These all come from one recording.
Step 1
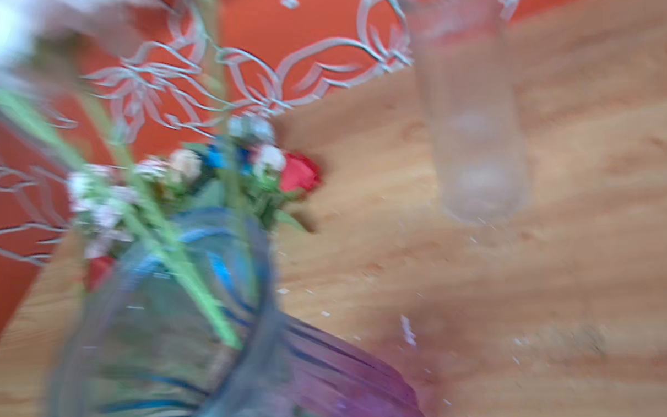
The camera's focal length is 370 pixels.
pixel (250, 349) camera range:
4.5 in.
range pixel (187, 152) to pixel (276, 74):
8.3 in.
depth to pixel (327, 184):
19.8 in.
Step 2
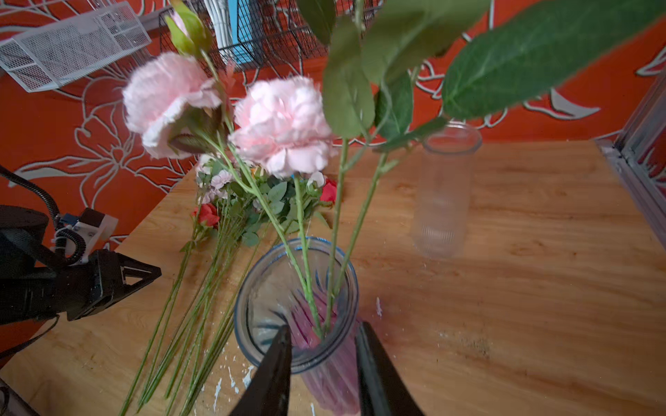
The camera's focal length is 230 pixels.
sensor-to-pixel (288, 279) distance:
8.6 in.
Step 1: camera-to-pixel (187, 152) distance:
21.8 in.
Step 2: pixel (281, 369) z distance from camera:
2.8 in.
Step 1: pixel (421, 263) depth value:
14.2 in.
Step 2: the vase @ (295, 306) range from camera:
8.9 in.
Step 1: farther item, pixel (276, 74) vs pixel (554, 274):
Pixel (276, 74).
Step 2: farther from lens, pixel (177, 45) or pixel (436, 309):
Pixel (436, 309).
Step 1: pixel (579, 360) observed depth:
9.9 in.
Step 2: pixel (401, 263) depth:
16.1 in.
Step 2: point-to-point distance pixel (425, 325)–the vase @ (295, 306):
8.8 in.
